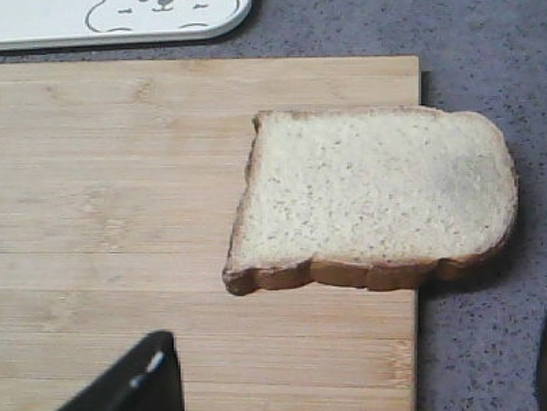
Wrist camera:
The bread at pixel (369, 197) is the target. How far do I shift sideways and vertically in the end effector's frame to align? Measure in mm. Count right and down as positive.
[5, 49]
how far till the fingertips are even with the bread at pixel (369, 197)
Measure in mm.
209
